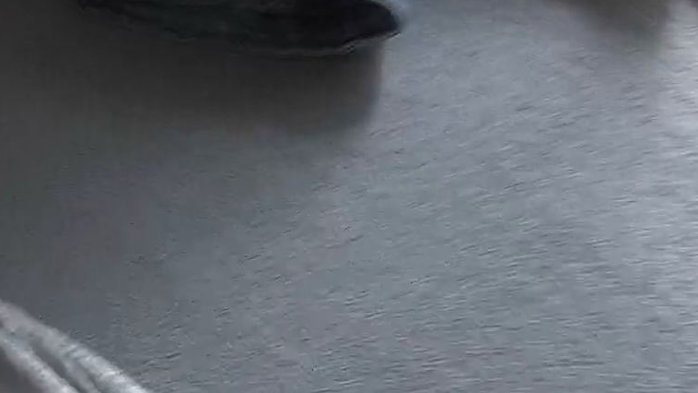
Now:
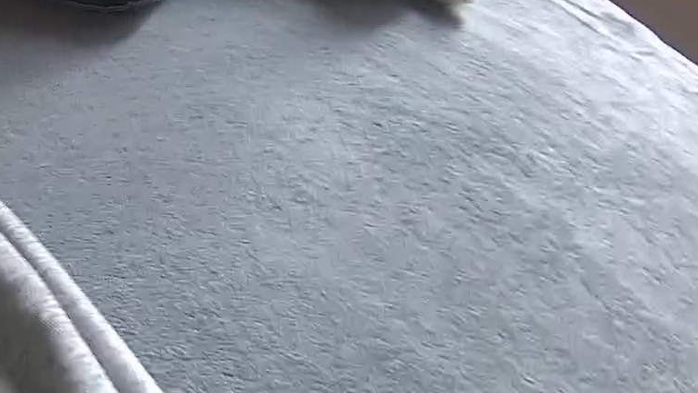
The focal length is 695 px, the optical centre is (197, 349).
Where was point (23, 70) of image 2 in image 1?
[259, 211]
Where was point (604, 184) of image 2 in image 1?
out of view
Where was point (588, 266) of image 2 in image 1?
out of view
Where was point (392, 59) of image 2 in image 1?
out of view
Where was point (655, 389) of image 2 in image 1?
out of view
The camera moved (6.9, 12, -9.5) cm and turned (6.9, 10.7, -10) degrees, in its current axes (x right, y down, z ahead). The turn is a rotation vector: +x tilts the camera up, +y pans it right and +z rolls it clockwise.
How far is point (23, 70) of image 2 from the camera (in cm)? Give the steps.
Same point in image 1: (259, 211)
Lens distortion: too large to triangulate
Depth ≈ 31.4 cm
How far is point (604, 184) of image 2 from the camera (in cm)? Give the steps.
Same point in image 1: out of view, so can't triangulate
Depth ≈ 31.5 cm
